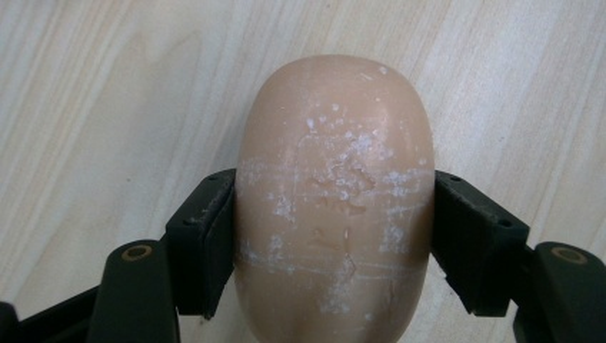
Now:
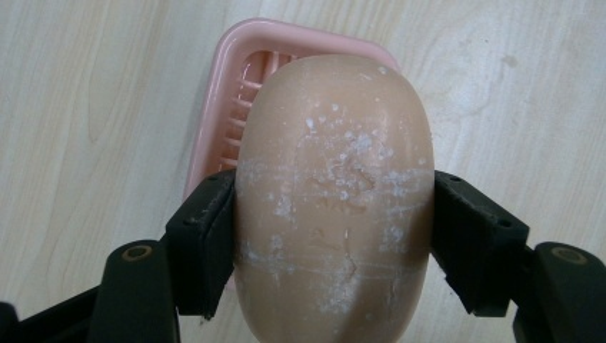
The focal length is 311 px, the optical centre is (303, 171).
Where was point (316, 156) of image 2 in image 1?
moved
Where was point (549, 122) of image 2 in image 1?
out of view
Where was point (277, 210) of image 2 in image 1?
moved
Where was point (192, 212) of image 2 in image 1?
on the gripper
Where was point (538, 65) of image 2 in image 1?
out of view
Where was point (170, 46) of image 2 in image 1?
out of view
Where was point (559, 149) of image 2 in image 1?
out of view
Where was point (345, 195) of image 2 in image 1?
moved
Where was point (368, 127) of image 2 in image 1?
moved
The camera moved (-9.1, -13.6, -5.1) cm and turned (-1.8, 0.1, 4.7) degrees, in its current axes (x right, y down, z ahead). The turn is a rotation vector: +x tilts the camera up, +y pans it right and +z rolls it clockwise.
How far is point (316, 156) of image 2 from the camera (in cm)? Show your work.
In image 1: it moved, so can't triangulate
Estimated depth ≈ 7.5 cm
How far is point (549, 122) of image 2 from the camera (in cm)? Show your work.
In image 1: out of view, so can't triangulate
Estimated depth ≈ 16.7 cm
